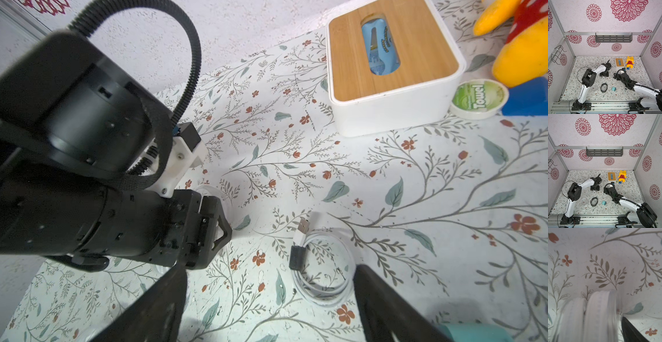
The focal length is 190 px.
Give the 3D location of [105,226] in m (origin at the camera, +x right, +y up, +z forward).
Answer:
(-0.116, -0.036, 0.132)

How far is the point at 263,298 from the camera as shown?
220mm

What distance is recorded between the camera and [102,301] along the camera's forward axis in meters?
0.315

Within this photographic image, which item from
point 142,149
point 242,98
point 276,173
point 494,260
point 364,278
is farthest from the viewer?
point 242,98

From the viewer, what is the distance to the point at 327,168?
10.17 inches

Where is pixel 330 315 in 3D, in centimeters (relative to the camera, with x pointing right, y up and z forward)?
(5.4, -13.0, 18.9)

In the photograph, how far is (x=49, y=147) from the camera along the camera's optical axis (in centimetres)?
9.6

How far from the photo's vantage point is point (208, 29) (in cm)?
47.1

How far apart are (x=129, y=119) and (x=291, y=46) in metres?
0.403

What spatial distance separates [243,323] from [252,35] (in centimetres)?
53.7

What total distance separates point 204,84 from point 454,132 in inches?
20.25

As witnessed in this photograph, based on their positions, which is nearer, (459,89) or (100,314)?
(459,89)

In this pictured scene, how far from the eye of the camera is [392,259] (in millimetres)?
189

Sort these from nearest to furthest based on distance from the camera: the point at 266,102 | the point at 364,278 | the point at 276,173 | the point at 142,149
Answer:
1. the point at 364,278
2. the point at 142,149
3. the point at 276,173
4. the point at 266,102

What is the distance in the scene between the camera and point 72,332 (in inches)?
12.23

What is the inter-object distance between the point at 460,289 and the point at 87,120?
284mm

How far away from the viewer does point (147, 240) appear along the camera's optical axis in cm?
16.5

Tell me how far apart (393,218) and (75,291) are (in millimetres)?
539

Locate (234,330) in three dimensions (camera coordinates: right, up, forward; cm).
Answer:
(-4.4, -16.5, 21.7)

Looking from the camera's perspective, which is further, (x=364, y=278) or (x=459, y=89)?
(x=459, y=89)

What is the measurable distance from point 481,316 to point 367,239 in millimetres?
88

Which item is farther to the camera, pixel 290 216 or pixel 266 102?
pixel 266 102

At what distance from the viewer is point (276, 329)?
202 millimetres
